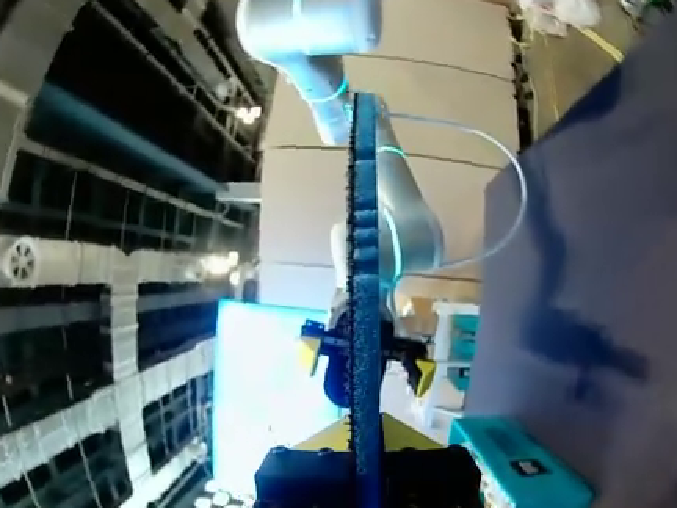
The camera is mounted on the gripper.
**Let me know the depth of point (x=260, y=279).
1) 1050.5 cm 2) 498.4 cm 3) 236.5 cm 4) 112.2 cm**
3

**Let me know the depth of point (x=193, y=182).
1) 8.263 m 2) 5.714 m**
2

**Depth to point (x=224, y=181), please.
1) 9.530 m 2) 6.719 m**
2

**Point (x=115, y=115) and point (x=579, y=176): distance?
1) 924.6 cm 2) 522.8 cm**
2

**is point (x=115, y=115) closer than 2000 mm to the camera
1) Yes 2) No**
2

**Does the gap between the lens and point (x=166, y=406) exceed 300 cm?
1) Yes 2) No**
1

